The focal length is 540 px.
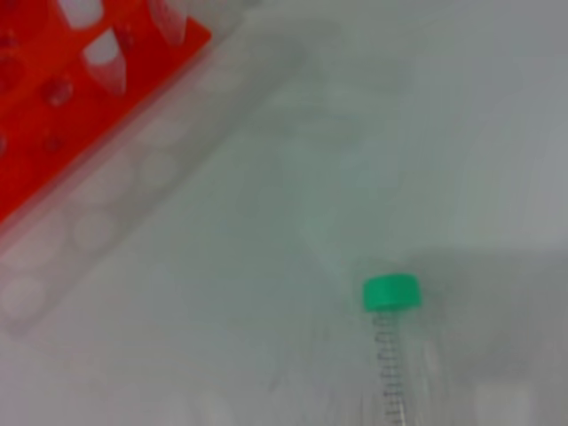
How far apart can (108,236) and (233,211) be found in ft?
0.191

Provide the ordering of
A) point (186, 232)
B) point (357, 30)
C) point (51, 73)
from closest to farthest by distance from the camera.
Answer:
point (51, 73), point (186, 232), point (357, 30)

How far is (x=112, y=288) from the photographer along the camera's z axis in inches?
9.42

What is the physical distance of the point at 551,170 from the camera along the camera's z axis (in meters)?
0.270

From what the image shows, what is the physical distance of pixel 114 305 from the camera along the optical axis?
9.30 inches

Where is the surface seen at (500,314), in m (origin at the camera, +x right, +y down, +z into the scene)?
(0.093, 0.044, 0.239)

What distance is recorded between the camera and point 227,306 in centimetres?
23.7

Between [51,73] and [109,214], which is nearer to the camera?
[51,73]

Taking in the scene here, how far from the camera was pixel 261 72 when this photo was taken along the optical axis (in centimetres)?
28.9

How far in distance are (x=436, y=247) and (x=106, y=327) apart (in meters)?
0.152

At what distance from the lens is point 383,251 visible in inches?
9.83

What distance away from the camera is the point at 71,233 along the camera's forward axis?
0.249 metres

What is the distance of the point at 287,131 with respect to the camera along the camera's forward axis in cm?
27.5

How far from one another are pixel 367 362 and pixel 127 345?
4.02 inches

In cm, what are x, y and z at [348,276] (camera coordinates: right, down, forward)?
(2.7, 2.8, 24.4)

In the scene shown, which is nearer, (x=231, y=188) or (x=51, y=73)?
(x=51, y=73)

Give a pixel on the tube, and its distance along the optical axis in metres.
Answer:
(392, 294), 0.233 metres

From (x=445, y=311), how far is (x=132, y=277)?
14.0cm
